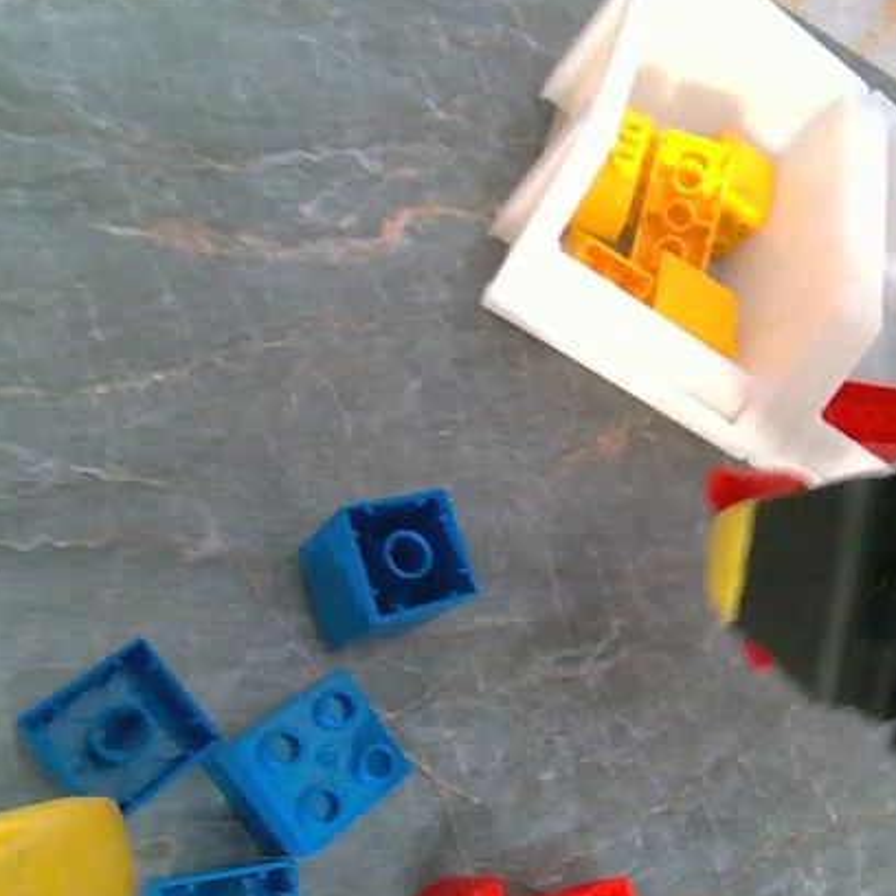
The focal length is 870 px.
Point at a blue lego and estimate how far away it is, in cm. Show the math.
Pixel: (121, 730)
Edges: (78, 680), (160, 789)
Span in the image = sqrt((160 - 78)**2 + (789 - 680)**2) = 136 px
True span ~ 3.2 cm
Distance from the camera = focal length * true span / span in the image = 870 * 3.2 / 136 = 20.5 cm
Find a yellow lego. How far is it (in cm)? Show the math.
Pixel: (688, 297)
Edges: (657, 276), (736, 328)
Span in the image = sqrt((736 - 657)**2 + (328 - 276)**2) = 95 px
True span ~ 3.9 cm
Distance from the camera = focal length * true span / span in the image = 870 * 3.9 / 95 = 35.7 cm
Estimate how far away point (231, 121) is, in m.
0.293
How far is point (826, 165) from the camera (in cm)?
36.2
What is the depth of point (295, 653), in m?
0.246
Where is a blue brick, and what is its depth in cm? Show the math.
Pixel: (317, 763)
Edges: (240, 818), (380, 723)
Span in the image = sqrt((380 - 240)**2 + (818 - 723)**2) = 169 px
True span ~ 4.3 cm
Distance from the camera = focal length * true span / span in the image = 870 * 4.3 / 169 = 22.1 cm
